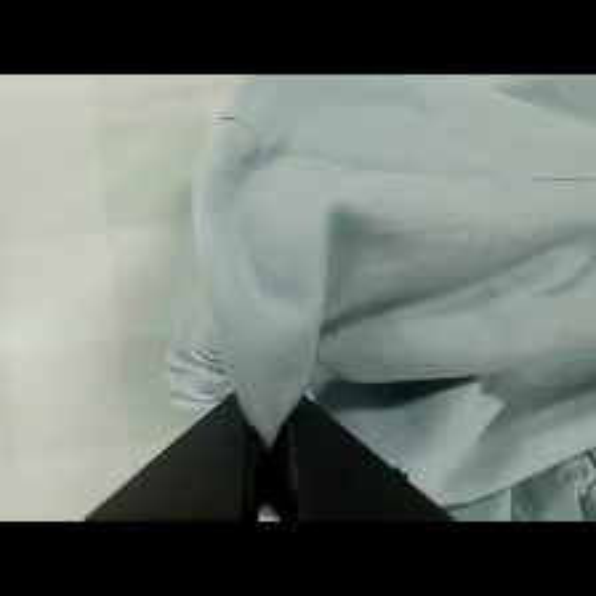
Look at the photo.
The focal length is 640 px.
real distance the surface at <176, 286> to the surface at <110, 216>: 0.034 m
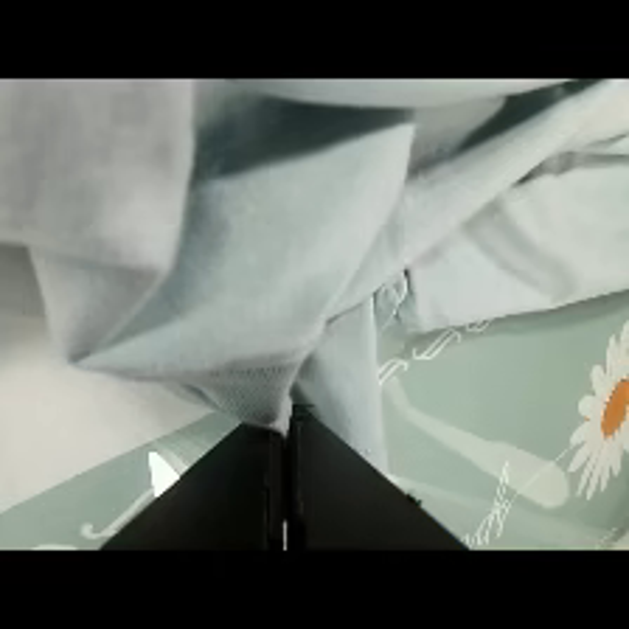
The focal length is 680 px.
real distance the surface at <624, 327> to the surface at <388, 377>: 0.220 m
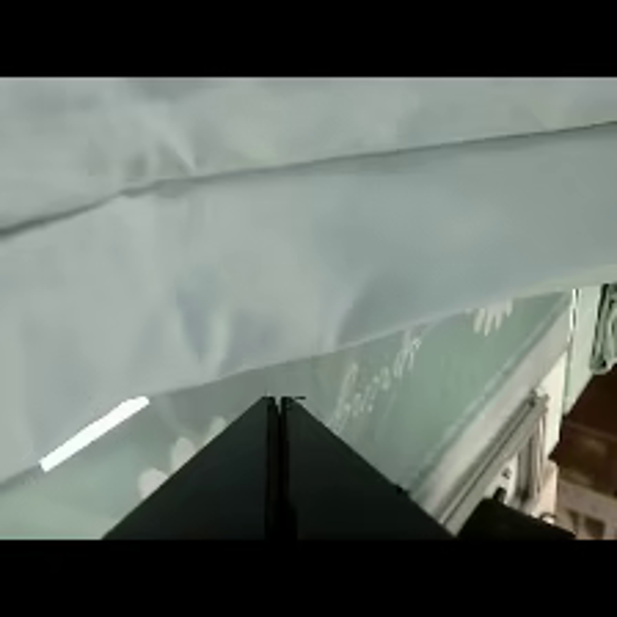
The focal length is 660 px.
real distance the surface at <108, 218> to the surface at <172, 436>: 0.095 m
